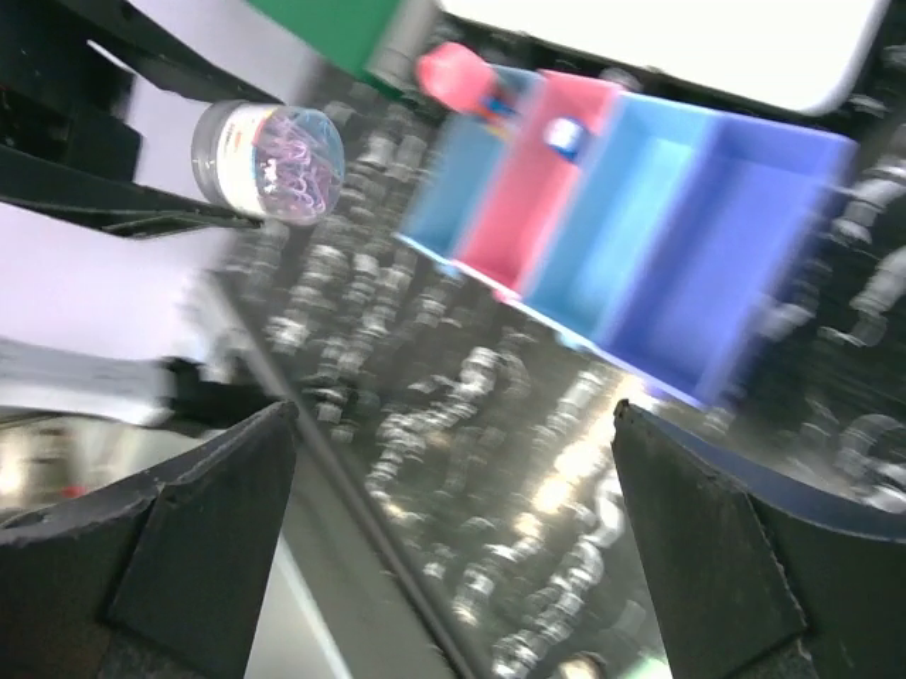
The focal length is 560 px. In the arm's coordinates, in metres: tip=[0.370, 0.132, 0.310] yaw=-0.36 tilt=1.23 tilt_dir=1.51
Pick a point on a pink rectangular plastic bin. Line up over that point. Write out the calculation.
Pink rectangular plastic bin: at (517, 218)
Going straight down, the gripper lands at: (737, 458)
Offset right in the picture ≈ -0.144 m
Offset up in the picture ≈ 0.210 m
Picture right, in the arm's axes = (cos(yaw), sin(yaw)) = (cos(-0.36), sin(-0.36)) = (0.936, -0.352)
Picture up, in the arm's axes = (-sin(yaw), cos(yaw)) = (0.352, 0.936)
Move = offset right × picture right + offset up × picture up = -0.144 × (0.936, -0.352) + 0.210 × (0.352, 0.936) = (-0.061, 0.247) m
Target = tip + move = (0.370, 0.132) + (-0.061, 0.247) = (0.309, 0.379) m
Length of the move = √((-0.061)² + 0.247²) = 0.254 m
Lined up to begin with (within 0.02 m)? 0.254 ≥ 0.02, so no
